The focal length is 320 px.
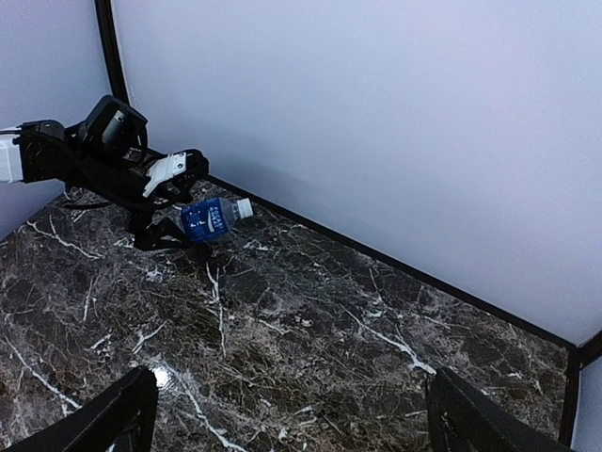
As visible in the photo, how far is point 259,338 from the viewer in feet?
1.42

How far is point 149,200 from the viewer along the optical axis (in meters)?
0.41

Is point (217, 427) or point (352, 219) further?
point (352, 219)

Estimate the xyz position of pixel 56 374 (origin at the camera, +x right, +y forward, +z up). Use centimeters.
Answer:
(-34.9, 35.5, -21.9)

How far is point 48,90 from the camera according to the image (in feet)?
1.81

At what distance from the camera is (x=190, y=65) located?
21.77 inches

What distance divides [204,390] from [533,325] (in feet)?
1.84

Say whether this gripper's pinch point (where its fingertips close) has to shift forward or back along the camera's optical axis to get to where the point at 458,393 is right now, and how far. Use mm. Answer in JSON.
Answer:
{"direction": "back", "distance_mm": 19}

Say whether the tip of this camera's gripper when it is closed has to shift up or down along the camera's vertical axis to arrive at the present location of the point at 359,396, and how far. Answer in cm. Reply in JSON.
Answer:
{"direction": "down", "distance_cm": 17.0}

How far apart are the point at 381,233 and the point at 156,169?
381 millimetres

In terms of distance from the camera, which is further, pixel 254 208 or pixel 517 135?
pixel 254 208

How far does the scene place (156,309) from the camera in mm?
455

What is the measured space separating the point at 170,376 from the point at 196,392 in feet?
0.14

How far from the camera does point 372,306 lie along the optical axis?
1.559ft

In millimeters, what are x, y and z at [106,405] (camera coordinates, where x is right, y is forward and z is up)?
(-48, 65, -46)

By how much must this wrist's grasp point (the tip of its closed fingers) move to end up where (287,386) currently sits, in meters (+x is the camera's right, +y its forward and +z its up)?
(-0.006, 0.291, -0.155)

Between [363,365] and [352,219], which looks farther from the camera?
[352,219]

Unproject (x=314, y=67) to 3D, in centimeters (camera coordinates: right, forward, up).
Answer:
(3.3, 43.0, 23.2)

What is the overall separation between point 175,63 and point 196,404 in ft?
2.00

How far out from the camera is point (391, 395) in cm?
37.4

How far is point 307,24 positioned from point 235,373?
488 mm

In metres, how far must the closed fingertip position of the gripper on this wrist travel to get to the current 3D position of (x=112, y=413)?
0.06

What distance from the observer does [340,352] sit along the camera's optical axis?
0.42 metres

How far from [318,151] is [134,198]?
0.29 meters

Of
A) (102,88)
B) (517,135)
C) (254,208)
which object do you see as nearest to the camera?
(517,135)

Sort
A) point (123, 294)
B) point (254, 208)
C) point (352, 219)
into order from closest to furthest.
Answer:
point (123, 294), point (352, 219), point (254, 208)

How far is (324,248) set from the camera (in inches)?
21.97
